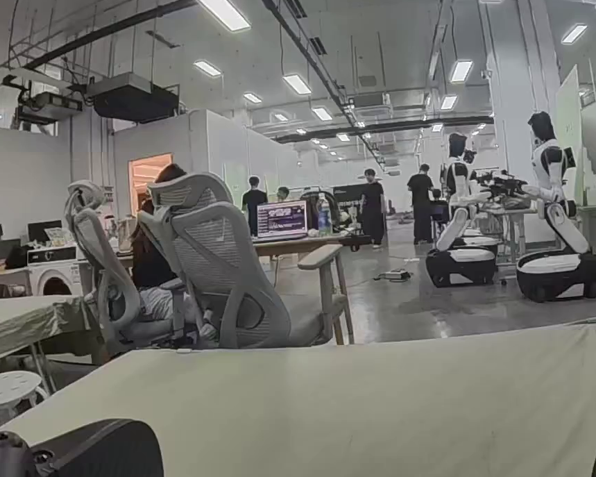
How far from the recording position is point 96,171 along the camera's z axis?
7.240 metres

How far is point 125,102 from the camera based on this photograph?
655.6cm

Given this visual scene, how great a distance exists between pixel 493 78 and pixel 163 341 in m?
5.924

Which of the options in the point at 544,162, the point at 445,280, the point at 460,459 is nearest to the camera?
the point at 460,459

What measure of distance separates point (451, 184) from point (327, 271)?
270.6cm

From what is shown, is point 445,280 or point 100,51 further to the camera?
point 100,51

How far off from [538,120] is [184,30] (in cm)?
647.4

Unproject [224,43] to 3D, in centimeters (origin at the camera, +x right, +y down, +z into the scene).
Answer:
(-154.4, -372.9, 705.6)

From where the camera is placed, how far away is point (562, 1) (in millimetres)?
5030

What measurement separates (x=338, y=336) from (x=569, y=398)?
159.5 centimetres

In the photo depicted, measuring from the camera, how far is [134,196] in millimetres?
7520

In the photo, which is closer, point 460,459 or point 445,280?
point 460,459

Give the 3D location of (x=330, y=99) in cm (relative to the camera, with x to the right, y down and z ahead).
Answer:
(62.1, -294.0, 804.0)

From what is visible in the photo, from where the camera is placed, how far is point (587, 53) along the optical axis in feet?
18.163

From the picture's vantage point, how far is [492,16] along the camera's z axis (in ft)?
17.011

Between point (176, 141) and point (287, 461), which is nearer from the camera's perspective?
point (287, 461)

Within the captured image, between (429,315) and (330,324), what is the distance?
5.673ft

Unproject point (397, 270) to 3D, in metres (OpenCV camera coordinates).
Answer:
(1.256, 0.407, 4.872)

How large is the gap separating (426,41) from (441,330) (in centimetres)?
657.7

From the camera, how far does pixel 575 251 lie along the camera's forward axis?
2.669 meters

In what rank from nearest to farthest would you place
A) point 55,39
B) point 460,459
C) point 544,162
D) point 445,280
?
point 460,459 < point 544,162 < point 445,280 < point 55,39

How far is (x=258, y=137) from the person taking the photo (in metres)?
8.126

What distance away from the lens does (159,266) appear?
189.4 cm
